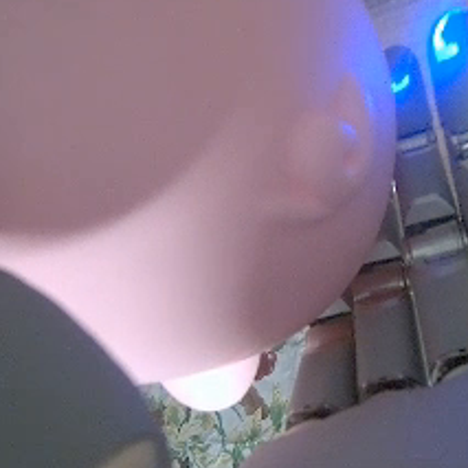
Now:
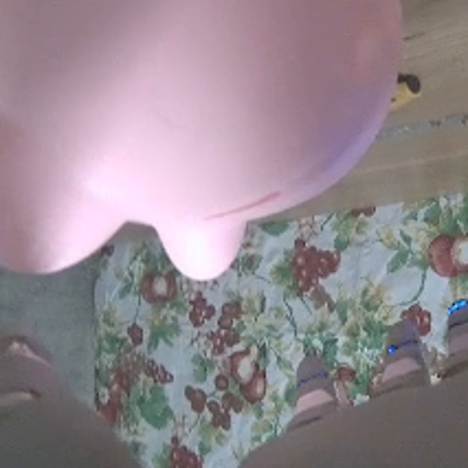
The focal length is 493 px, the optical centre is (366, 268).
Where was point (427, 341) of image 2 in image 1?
hidden
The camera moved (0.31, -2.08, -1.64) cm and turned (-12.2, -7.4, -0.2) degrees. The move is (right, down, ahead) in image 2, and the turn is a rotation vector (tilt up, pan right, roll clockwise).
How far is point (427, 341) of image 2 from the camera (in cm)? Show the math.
In image 1: hidden, so can't triangulate
Depth ≈ 67.9 cm
